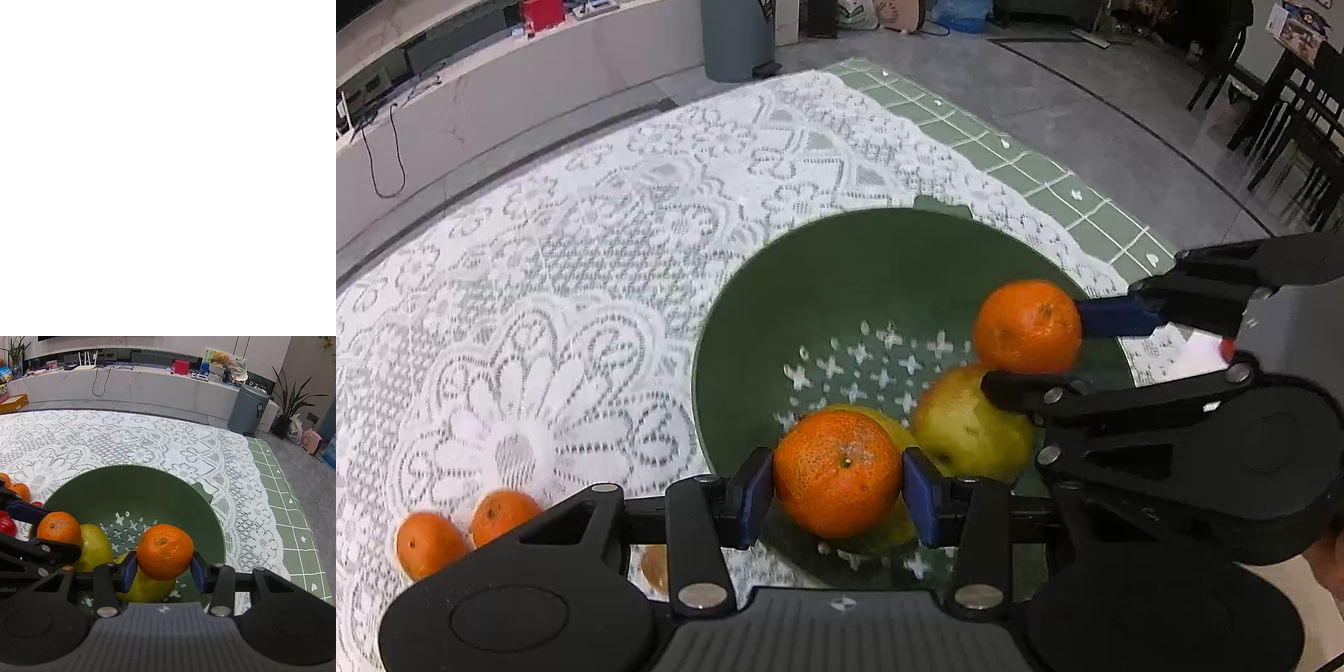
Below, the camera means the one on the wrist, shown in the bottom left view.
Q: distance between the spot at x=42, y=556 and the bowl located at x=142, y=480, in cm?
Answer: 16.3 cm
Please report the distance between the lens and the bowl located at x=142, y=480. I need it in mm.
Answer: 244 mm
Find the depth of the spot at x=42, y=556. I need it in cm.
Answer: 9.9 cm
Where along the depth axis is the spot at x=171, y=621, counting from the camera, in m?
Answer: 0.048 m
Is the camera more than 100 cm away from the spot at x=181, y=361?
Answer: Yes
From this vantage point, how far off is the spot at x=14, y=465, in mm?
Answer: 319 mm
